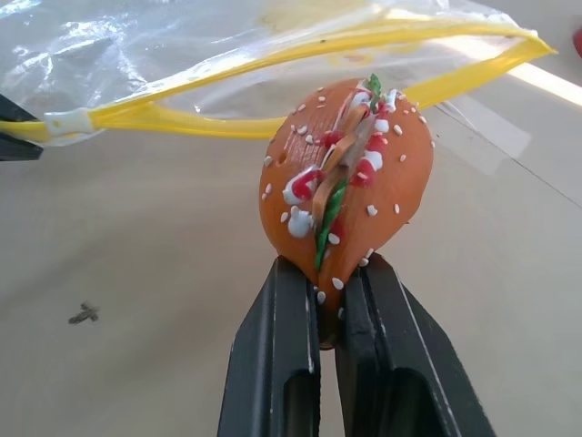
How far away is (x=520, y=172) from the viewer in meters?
0.212

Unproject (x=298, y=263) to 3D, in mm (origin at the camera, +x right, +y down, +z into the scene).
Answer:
(3, 9, 74)

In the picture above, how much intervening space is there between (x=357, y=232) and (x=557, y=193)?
8.04 inches

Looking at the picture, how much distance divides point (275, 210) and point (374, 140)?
26 millimetres

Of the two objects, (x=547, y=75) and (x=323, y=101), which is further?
(x=547, y=75)

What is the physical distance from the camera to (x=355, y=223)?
0.070m

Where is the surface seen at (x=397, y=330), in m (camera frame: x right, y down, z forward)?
(0.020, 0.019, 0.062)

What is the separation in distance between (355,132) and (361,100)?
0.040 ft

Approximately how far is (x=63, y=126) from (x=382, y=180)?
98 mm

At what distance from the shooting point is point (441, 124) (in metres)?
0.217

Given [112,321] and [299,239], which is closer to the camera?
[299,239]

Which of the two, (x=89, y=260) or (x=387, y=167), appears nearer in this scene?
(x=387, y=167)

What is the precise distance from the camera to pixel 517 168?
214 mm

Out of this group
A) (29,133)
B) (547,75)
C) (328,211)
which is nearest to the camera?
(328,211)

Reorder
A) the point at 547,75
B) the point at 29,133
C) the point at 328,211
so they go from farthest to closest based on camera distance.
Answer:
the point at 547,75
the point at 29,133
the point at 328,211

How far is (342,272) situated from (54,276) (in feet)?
0.368

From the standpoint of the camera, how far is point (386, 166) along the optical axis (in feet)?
0.250

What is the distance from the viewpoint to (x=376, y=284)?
0.069m

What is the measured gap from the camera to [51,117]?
0.356ft

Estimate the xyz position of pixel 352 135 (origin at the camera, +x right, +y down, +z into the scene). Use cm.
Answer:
(1.5, -1.9, 7.9)

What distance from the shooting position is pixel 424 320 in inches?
2.52

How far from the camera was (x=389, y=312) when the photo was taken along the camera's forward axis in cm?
6.4
